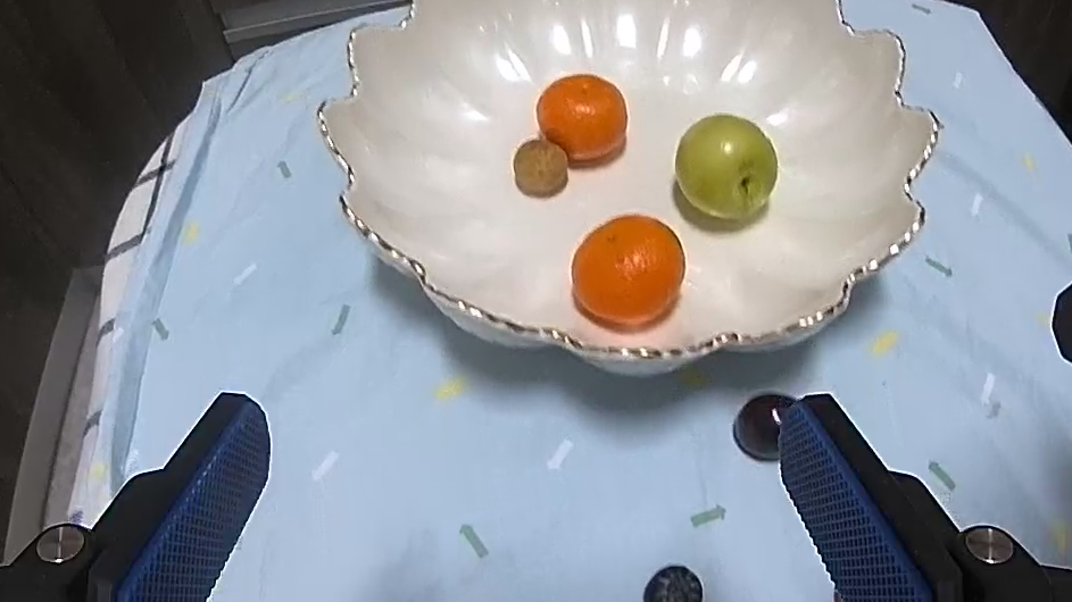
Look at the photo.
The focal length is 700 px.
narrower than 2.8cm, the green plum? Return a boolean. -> false
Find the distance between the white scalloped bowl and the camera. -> The camera is 39.5cm from the white scalloped bowl.
